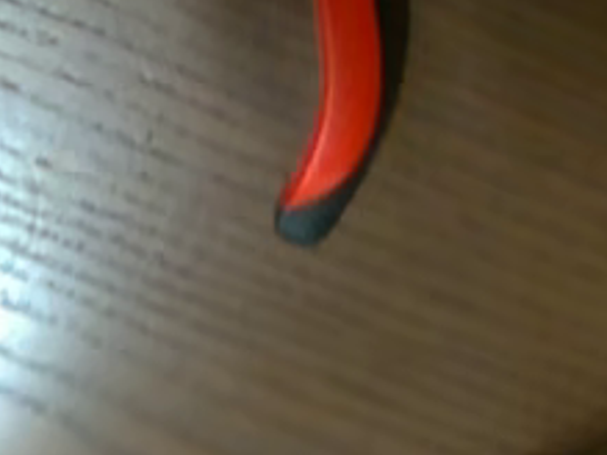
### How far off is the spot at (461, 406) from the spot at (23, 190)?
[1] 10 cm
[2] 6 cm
[1] 10 cm

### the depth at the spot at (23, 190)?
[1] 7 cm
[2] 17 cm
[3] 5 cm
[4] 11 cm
[2] 17 cm

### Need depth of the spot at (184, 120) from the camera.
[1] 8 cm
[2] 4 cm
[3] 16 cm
[3] 16 cm

